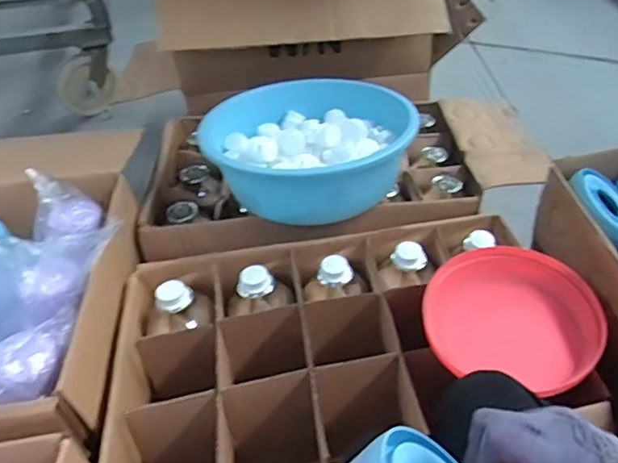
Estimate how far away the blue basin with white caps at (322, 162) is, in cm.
100.6
